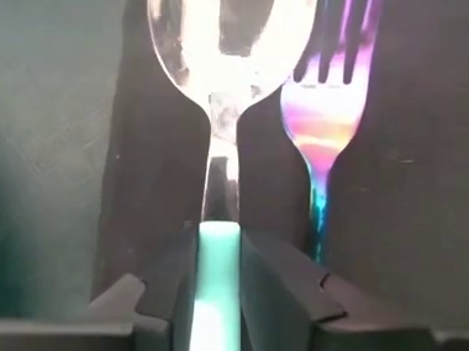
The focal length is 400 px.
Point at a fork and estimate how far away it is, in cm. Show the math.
Position in the image: (322, 100)
Endpoints: (282, 89), (362, 111)
Size in pixels = sqrt((362 - 282)**2 + (111 - 89)**2) = 83 px
Real size ~ 2.2 cm
Distance = focal length * real size / size in pixels = 400 * 2.2 / 83 = 10.6 cm
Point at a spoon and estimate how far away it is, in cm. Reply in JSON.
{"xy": [232, 5], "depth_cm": 10.3}
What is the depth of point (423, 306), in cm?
10.6
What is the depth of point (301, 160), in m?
0.11
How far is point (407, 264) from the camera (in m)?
0.11
